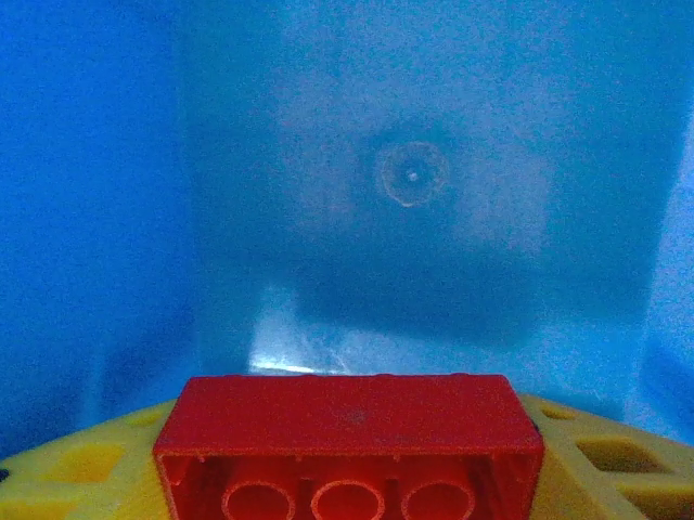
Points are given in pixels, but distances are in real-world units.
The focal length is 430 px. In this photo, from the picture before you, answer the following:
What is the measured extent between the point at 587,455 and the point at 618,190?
0.07 metres

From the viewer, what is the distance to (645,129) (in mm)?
101

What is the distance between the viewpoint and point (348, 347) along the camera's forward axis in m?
0.13

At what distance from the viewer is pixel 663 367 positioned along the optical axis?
110 mm

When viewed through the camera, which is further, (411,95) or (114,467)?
(411,95)

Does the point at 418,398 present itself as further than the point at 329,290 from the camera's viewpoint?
No

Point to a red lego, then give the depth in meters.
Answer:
[349, 433], 0.066 meters

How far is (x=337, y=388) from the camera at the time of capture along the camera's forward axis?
7.6 centimetres

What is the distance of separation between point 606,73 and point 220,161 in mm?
99

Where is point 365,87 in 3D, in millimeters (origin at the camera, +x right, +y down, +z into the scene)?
(6, -44, 107)

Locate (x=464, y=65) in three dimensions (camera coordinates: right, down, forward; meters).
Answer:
(0.030, -0.048, 0.103)

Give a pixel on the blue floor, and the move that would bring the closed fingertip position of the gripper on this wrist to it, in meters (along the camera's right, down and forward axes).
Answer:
[412, 173], offset (0.017, -0.058, 0.018)

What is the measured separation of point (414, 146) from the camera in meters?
0.11

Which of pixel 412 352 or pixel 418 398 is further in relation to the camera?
pixel 412 352

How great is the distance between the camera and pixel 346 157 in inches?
4.41

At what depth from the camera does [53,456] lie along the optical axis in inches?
2.64

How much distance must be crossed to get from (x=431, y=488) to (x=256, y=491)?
1.15 inches

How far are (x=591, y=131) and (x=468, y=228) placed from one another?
37 millimetres

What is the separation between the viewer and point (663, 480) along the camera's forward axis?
0.192 ft
